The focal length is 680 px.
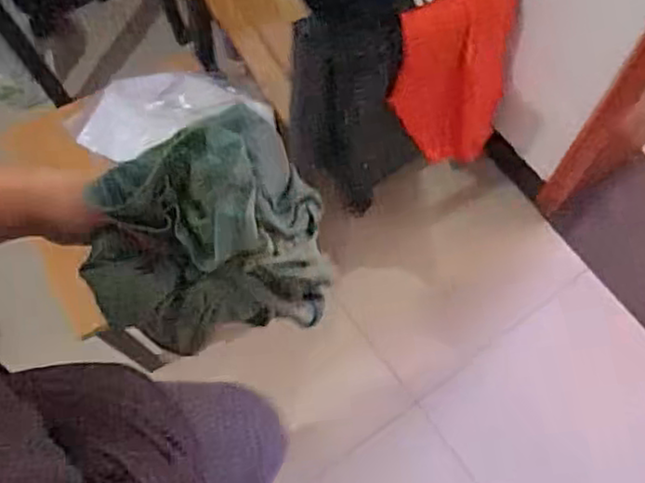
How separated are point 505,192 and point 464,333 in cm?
34.7

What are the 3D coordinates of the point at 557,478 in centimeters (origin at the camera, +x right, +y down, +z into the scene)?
(48.1, 48.6, 139.3)

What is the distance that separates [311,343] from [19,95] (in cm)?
96.7

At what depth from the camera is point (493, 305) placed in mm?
1578

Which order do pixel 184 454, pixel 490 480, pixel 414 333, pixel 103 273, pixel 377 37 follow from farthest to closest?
1. pixel 414 333
2. pixel 490 480
3. pixel 377 37
4. pixel 184 454
5. pixel 103 273

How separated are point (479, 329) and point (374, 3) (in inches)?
30.33

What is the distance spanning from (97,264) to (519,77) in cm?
124.0

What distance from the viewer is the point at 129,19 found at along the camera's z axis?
1.979 meters

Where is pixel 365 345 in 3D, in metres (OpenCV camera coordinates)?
(0.100, 0.242, 1.573)

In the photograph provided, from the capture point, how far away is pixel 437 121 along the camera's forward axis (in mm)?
1544

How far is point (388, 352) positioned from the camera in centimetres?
156.6

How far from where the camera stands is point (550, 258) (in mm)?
1578

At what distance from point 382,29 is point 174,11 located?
92.3 centimetres

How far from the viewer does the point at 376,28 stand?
1232 millimetres

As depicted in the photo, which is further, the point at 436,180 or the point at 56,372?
the point at 436,180

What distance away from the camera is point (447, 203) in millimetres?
1628

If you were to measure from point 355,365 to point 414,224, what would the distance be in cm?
36.5

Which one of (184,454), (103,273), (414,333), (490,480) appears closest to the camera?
(103,273)

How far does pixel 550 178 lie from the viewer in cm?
153.8

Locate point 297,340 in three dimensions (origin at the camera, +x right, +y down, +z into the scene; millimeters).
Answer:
(-56, 227, 1559)

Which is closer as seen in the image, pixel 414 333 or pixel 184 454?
pixel 184 454

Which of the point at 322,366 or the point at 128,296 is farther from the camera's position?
the point at 322,366

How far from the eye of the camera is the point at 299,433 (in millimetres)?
1478
